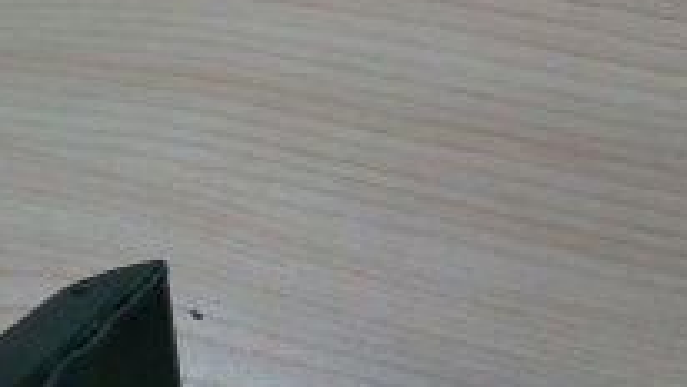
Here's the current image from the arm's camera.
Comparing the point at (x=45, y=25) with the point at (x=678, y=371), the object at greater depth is the point at (x=45, y=25).
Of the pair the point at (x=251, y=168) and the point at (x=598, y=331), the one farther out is the point at (x=251, y=168).
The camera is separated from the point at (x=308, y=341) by 14.1cm.
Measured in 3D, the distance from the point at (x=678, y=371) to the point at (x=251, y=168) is 10.1cm.
